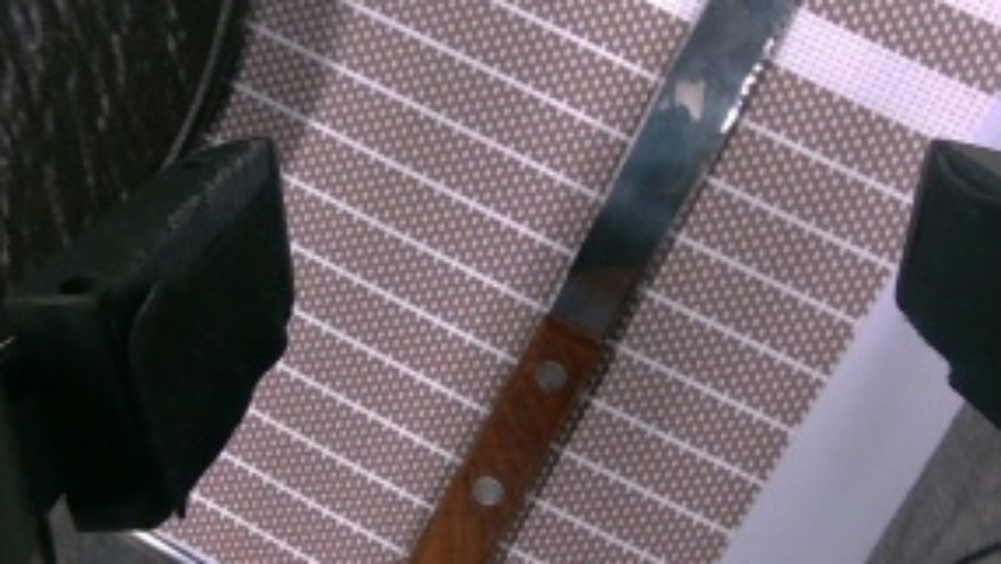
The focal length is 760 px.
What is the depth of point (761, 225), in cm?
15.0
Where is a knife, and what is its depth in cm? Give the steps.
Position in the image: (638, 211)
Endpoints: (601, 210), (662, 243)
Size in pixels = √((662 − 601)² + (243 − 210)²) = 69 px
Actual size ≈ 1.4 cm
Distance = focal length × actual size ÷ size in pixels = 760 × 1.4 ÷ 69 = 15.4 cm
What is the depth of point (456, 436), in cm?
16.4
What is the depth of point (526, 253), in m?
0.156
